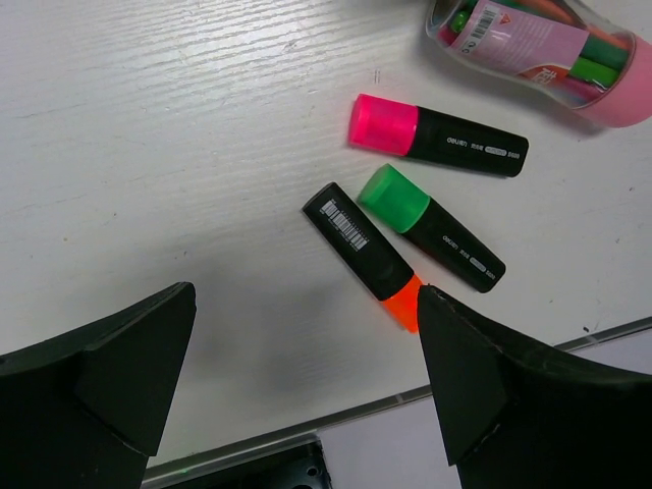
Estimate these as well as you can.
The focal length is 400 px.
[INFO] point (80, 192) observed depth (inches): 8.2
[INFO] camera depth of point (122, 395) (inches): 3.8
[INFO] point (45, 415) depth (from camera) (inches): 2.8
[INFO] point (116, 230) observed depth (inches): 8.5
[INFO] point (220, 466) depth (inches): 10.4
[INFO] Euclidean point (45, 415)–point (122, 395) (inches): 1.1
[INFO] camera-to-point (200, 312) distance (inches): 9.3
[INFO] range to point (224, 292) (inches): 9.3
